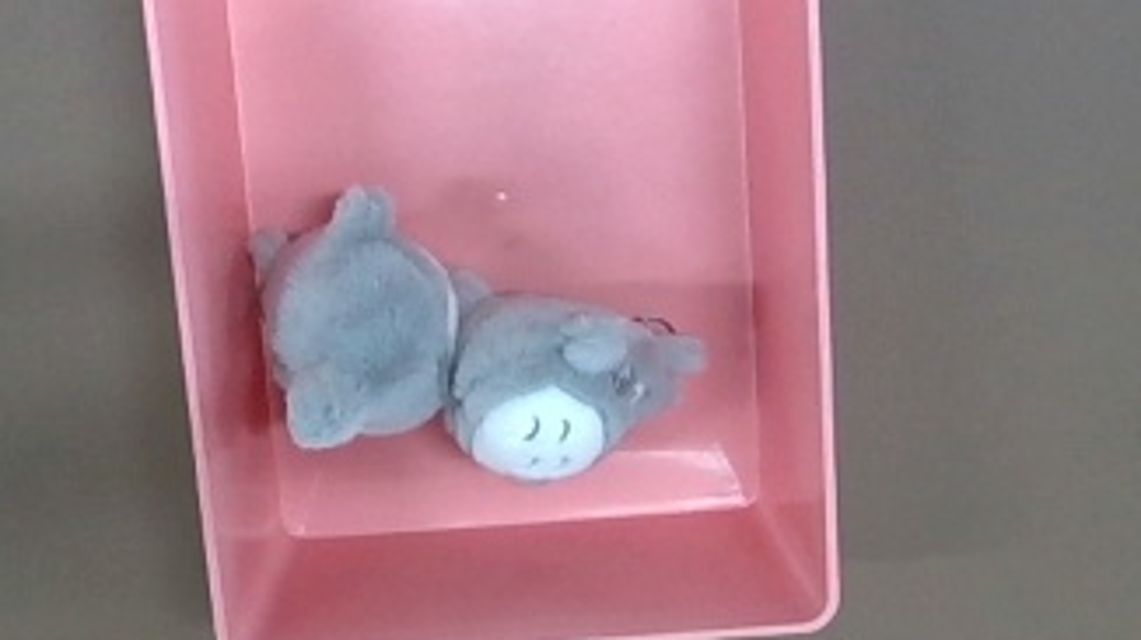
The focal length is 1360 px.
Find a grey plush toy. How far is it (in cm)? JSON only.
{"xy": [467, 358], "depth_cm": 55.0}
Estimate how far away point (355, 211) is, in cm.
54.5
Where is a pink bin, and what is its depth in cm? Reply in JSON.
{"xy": [785, 183], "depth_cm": 53.9}
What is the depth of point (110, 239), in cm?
59.7
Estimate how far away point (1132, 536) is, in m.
0.615
